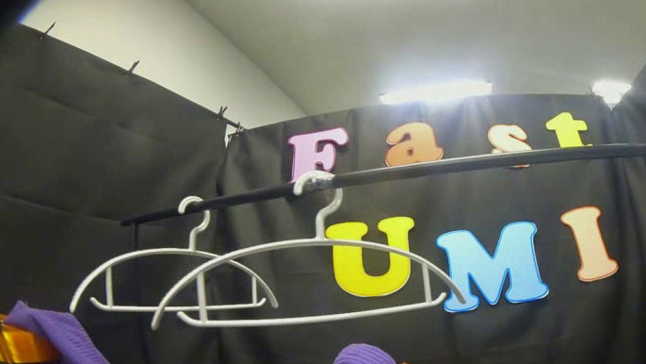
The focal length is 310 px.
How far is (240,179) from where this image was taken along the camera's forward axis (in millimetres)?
1365

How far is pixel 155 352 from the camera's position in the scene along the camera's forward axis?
77.4 cm

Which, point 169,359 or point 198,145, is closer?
point 169,359

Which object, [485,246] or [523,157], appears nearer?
[523,157]

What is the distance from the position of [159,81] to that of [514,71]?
9.303 ft

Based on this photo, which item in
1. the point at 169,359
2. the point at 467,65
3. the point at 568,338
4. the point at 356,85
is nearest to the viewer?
the point at 568,338

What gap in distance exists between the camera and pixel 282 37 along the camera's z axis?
2170 millimetres

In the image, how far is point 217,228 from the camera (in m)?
1.24

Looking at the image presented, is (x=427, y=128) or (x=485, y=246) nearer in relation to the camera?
(x=485, y=246)

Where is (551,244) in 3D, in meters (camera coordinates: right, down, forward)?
(0.788, 0.226, 0.807)

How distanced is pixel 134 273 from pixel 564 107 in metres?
1.92

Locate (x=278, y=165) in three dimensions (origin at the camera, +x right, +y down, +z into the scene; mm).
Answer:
(-206, -88, 1370)

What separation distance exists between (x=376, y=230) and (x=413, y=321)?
0.40 metres

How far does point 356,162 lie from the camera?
1251mm

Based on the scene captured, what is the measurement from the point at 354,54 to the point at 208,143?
1602mm

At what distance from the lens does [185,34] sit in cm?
163.2

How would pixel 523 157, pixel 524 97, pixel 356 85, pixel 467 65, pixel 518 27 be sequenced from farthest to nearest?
pixel 356 85
pixel 467 65
pixel 518 27
pixel 524 97
pixel 523 157

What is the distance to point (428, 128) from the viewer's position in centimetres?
120.2

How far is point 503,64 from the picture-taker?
222.7 cm

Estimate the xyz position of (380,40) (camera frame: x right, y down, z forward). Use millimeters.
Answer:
(394, -1333, 2196)

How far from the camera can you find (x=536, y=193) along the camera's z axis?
913 mm

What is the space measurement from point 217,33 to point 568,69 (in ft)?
10.19

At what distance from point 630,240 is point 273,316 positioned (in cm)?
138.7
